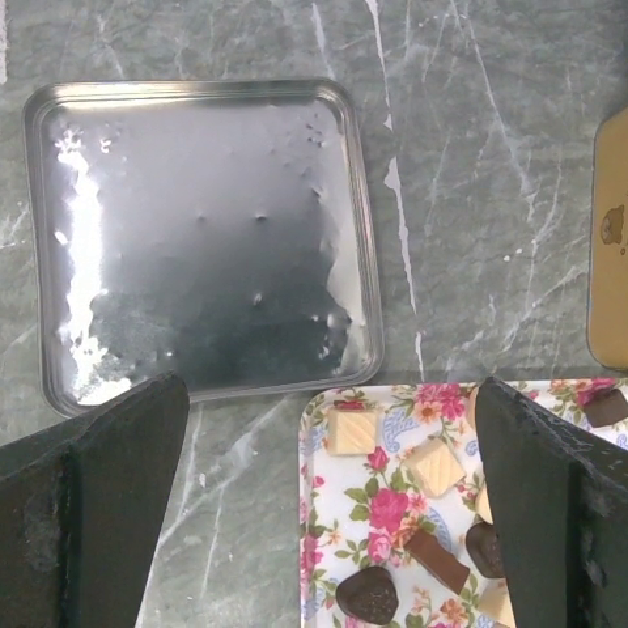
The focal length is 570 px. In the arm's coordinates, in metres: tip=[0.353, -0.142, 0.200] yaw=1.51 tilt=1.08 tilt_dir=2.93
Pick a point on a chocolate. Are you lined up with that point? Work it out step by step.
Chocolate: pixel (436, 559)
Spot straight below the gripper: (253, 400)
Error right in the image ≈ 0.107 m
Error up in the image ≈ -0.091 m
Image right, in the arm's axes = (cos(yaw), sin(yaw)) = (cos(1.51), sin(1.51)) = (0.061, 0.998)
Image up, in the arm's axes = (-sin(yaw), cos(yaw)) = (-0.998, 0.061)
Move = error right × image right + error up × image up = 0.107 × (0.061, 0.998) + (-0.091) × (-0.998, 0.061) = (0.097, 0.101) m
New position = tip + move = (0.353, -0.142) + (0.097, 0.101) = (0.450, -0.041) m
Length of the move = √(0.097² + 0.101²) = 0.140 m
Lined up (within 0.02 m)? 0.140 ≥ 0.02, so no
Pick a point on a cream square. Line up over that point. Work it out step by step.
Cream square: pixel (432, 461)
Spot straight below the gripper: (253, 400)
Error right in the image ≈ 0.103 m
Error up in the image ≈ -0.034 m
Image right, in the arm's axes = (cos(yaw), sin(yaw)) = (cos(1.51), sin(1.51)) = (0.061, 0.998)
Image up, in the arm's axes = (-sin(yaw), cos(yaw)) = (-0.998, 0.061)
Move = error right × image right + error up × image up = 0.103 × (0.061, 0.998) + (-0.034) × (-0.998, 0.061) = (0.040, 0.101) m
New position = tip + move = (0.353, -0.142) + (0.040, 0.101) = (0.393, -0.041) m
Length of the move = √(0.040² + 0.101²) = 0.109 m
Already lined up (within 0.02 m)? 0.109 ≥ 0.02, so no
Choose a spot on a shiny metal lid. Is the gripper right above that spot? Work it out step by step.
Shiny metal lid: pixel (200, 192)
Spot straight below the gripper: (253, 400)
Error right in the image ≈ -0.036 m
Error up in the image ≈ 0.119 m
Image right, in the arm's axes = (cos(yaw), sin(yaw)) = (cos(1.51), sin(1.51)) = (0.061, 0.998)
Image up, in the arm's axes = (-sin(yaw), cos(yaw)) = (-0.998, 0.061)
Move = error right × image right + error up × image up = -0.036 × (0.061, 0.998) + 0.119 × (-0.998, 0.061) = (-0.121, -0.029) m
New position = tip + move = (0.353, -0.142) + (-0.121, -0.029) = (0.232, -0.171) m
Length of the move = √((-0.121)² + (-0.029)²) = 0.124 m
Lined up (within 0.02 m)? 0.124 ≥ 0.02, so no
